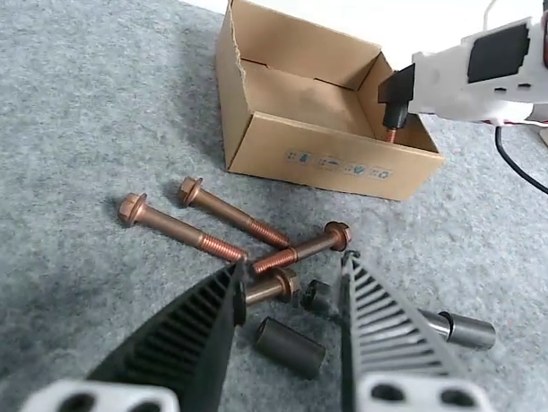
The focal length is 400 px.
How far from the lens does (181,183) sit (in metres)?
0.238

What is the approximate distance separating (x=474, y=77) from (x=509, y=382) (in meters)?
0.187

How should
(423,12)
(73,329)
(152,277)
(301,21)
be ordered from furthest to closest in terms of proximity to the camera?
(423,12) > (301,21) > (152,277) > (73,329)

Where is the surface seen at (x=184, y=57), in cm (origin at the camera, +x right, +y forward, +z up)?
(-7.6, 34.1, 12.5)

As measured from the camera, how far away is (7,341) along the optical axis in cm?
16.7

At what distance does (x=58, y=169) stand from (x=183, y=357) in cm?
18.0

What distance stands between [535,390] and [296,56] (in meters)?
0.311

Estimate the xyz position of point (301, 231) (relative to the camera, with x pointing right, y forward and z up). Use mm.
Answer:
(19, 270, -17)

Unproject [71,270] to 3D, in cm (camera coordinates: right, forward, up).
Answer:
(-9.8, 19.5, -3.1)

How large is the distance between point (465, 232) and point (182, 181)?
23.5 centimetres

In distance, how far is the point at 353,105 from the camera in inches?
15.68

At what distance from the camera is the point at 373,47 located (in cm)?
38.0

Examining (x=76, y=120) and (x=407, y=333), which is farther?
(x=76, y=120)

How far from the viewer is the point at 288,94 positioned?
1.194 feet

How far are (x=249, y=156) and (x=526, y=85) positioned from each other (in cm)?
16.2

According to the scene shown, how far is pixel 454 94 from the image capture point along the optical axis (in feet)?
0.813

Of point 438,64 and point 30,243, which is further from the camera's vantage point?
point 438,64

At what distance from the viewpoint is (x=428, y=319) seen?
0.243 meters

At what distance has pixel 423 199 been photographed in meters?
0.345

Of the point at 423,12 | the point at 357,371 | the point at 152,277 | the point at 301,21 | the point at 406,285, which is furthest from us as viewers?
the point at 423,12

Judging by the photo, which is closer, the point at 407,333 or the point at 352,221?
the point at 407,333

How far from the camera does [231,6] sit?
32.7 centimetres

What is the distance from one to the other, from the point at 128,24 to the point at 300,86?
158mm
